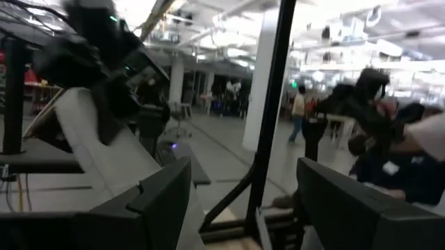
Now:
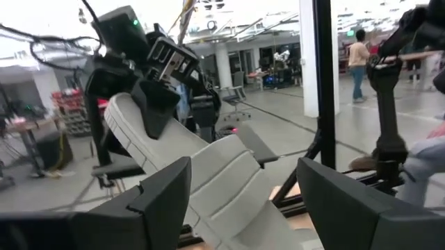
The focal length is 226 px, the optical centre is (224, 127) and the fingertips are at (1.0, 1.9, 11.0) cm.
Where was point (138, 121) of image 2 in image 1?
[92, 122]
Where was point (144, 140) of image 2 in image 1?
[96, 144]
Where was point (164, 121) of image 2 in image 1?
[118, 128]
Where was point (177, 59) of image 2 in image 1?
[150, 73]
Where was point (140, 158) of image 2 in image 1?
[87, 163]
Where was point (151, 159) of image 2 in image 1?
[99, 166]
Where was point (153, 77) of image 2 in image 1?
[120, 81]
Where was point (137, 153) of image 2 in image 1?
[85, 157]
